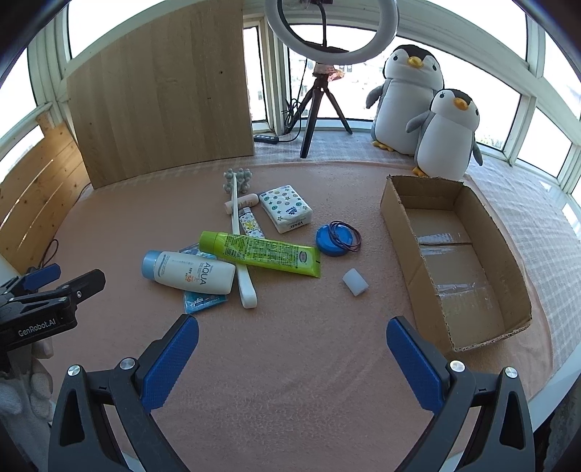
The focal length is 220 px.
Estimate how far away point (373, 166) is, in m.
0.427
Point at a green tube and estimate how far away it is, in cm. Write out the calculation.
Location: (236, 248)
Edges: (199, 241), (320, 262)
Apparent size = sqrt((320 - 199)**2 + (262 - 241)**2) = 123 px
Real size ~ 15.4 cm
Depth = focal length * real size / apparent size = 220 * 15.4 / 123 = 27.5 cm
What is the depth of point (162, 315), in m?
0.252
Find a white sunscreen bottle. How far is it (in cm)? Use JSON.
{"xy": [190, 272], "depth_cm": 25.2}
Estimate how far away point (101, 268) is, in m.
0.303
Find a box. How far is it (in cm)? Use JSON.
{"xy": [289, 212], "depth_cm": 31.1}
